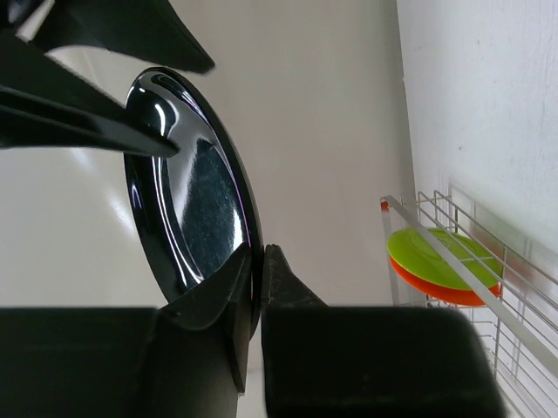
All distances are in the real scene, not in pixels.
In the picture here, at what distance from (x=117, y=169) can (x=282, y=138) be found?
31.9cm

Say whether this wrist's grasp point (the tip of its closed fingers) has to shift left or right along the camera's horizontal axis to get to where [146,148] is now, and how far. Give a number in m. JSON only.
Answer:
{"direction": "left", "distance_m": 0.055}

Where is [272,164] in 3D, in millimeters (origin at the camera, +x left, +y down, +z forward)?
(0, -95, 679)

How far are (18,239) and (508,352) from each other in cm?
91.0

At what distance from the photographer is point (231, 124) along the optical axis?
0.639 metres

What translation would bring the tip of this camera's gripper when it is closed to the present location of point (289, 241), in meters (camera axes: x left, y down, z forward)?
(-0.044, 0.048, 0.609)

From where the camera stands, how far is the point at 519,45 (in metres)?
0.344

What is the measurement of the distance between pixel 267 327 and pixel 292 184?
673mm

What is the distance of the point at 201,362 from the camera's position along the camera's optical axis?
0.172ft

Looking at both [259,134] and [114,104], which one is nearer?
[114,104]

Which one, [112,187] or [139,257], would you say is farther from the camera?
[139,257]

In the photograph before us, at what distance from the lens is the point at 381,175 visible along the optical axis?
2.336 feet

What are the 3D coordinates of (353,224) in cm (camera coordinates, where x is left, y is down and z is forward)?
(-17.9, 2.6, 75.5)

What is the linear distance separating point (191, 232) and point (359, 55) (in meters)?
0.533

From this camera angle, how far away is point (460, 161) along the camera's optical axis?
1.676 feet

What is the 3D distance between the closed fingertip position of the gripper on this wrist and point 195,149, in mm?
72

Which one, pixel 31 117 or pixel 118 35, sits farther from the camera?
pixel 118 35

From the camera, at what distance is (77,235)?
2.283 ft

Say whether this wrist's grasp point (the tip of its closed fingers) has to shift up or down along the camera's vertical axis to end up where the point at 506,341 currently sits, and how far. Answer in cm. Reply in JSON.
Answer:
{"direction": "down", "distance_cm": 18.4}

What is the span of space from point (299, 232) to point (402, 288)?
0.316 metres

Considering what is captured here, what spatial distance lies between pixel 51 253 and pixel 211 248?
666mm

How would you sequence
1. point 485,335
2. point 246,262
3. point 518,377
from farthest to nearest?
point 485,335 > point 518,377 > point 246,262

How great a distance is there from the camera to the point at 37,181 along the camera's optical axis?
63.8cm

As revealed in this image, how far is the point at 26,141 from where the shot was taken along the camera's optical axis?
0.532 feet

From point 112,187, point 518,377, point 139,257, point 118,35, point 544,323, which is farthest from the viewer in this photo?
point 139,257

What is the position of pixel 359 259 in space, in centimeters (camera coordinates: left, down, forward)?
(-20.3, 10.9, 79.7)

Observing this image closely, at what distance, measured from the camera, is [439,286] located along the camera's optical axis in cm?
43.5
